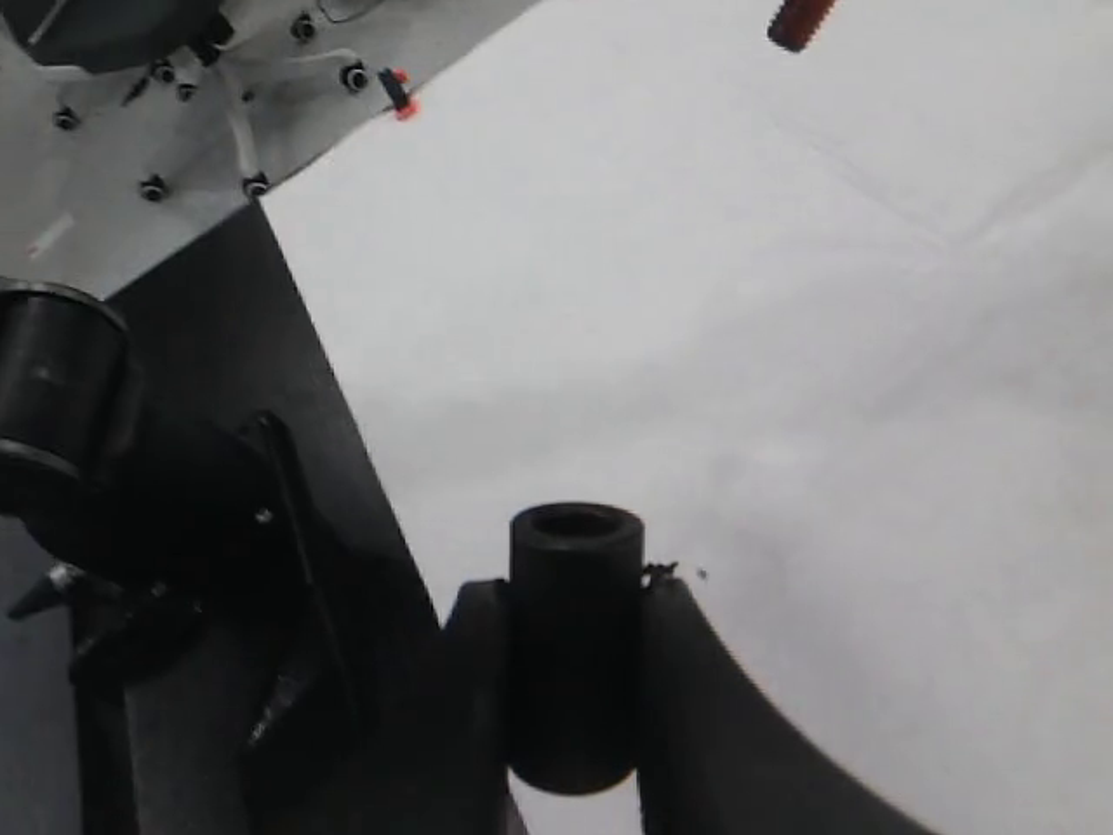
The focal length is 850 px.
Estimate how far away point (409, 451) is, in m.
0.484
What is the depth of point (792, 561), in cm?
36.8
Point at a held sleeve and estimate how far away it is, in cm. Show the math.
Location: (574, 646)
Edge pixels: (566, 794), (578, 504)
Size in the image = √((578 − 566)² + (794 − 504)²) = 290 px
Actual size ≈ 3.6 cm
Distance from the camera = focal length × actual size / size in the image = 850 × 3.6 / 290 = 10.6 cm
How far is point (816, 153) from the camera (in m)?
0.482
